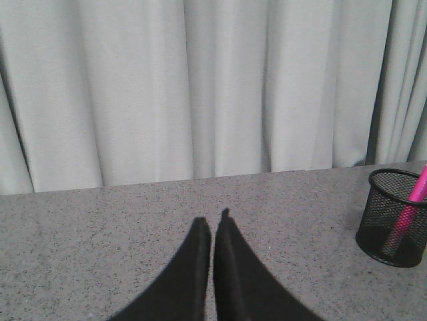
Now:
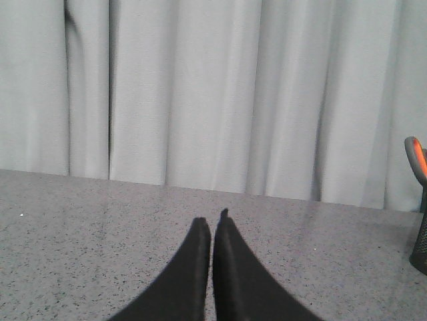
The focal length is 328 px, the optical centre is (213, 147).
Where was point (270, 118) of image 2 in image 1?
[210, 93]
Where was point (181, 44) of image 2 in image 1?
[86, 18]
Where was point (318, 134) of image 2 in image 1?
[263, 102]
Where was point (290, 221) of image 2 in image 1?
[243, 209]
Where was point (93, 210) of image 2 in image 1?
[17, 249]
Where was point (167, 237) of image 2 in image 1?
[110, 272]
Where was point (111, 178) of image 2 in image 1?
[37, 191]
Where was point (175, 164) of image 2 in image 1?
[110, 158]
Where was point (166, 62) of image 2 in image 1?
[71, 45]
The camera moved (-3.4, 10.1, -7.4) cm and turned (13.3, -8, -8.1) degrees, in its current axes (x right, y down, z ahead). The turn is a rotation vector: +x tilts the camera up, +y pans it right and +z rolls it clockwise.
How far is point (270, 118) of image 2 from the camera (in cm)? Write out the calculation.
Same point in image 1: (210, 93)
Lens distortion: small
With the camera's turn undone = (210, 93) rotated by (-13.3, 8, 8.1) degrees = (258, 173)
Shift in y = 173 - 118 = 55 px
Pixels from centre = 173 - 147 = 26 px
Depth = (focal length * move down - pixels from centre * move ahead) / shift = (328 * 10.1 - 26 * (-7.4)) / 55 = (3312.8 - (-192.4)) / 55 = 3505.2 / 55 = 63.7 cm
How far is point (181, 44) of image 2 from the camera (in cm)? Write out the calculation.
Same point in image 1: (86, 18)
Lens distortion: small
With the camera's turn undone = (86, 18) rotated by (-13.3, 8, 8.1) degrees = (155, 91)
Shift in y = 91 - 44 = 47 px
Pixels from centre = 91 - 147 = -56 px
Depth = (focal length * move down - pixels from centre * move ahead) / shift = (328 * 10.1 - (-56) * (-7.4)) / 47 = (3312.8 - 414.4) / 47 = 2898.4 / 47 = 61.7 cm
